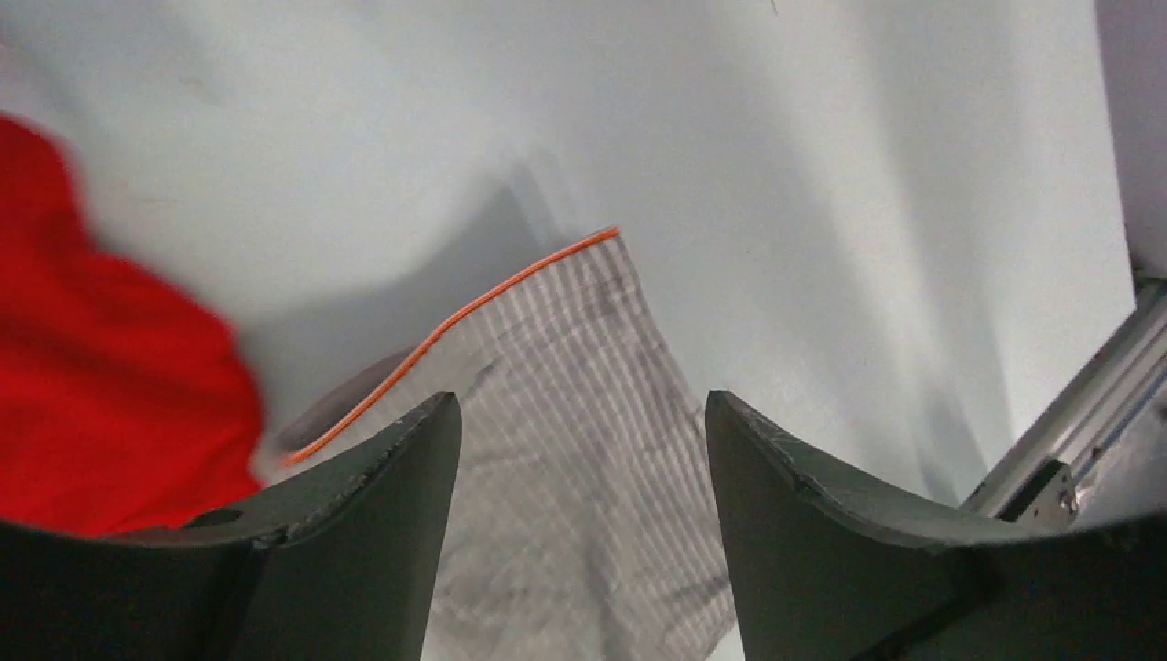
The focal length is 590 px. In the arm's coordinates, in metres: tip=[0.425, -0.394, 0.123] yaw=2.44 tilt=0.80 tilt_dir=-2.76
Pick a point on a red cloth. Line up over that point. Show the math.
Red cloth: pixel (131, 413)
Where the gripper would land: (469, 335)
Error right in the image ≈ -0.112 m
Error up in the image ≈ -0.010 m
Image right, in the arm's axes = (cos(yaw), sin(yaw)) = (cos(2.44), sin(2.44)) = (-0.764, 0.645)
Image up, in the arm's axes = (-sin(yaw), cos(yaw)) = (-0.645, -0.764)
Move = error right × image right + error up × image up = -0.112 × (-0.764, 0.645) + (-0.010) × (-0.645, -0.764) = (0.092, -0.065) m
Target = tip + move = (0.425, -0.394) + (0.092, -0.065) = (0.517, -0.459) m
Length of the move = √(0.092² + (-0.065)²) = 0.113 m
Lined up before moving (within 0.02 m)? 0.113 ≥ 0.02, so no
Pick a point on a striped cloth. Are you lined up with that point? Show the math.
Striped cloth: pixel (585, 577)
Where the gripper would land: (469, 335)
Error right in the image ≈ 0.051 m
Error up in the image ≈ -0.123 m
Image right, in the arm's axes = (cos(yaw), sin(yaw)) = (cos(2.44), sin(2.44)) = (-0.764, 0.645)
Image up, in the arm's axes = (-sin(yaw), cos(yaw)) = (-0.645, -0.764)
Move = error right × image right + error up × image up = 0.051 × (-0.764, 0.645) + (-0.123) × (-0.645, -0.764) = (0.040, 0.127) m
Target = tip + move = (0.425, -0.394) + (0.040, 0.127) = (0.465, -0.267) m
Length of the move = √(0.040² + 0.127²) = 0.133 m
Lined up (within 0.02 m)? 0.133 ≥ 0.02, so no
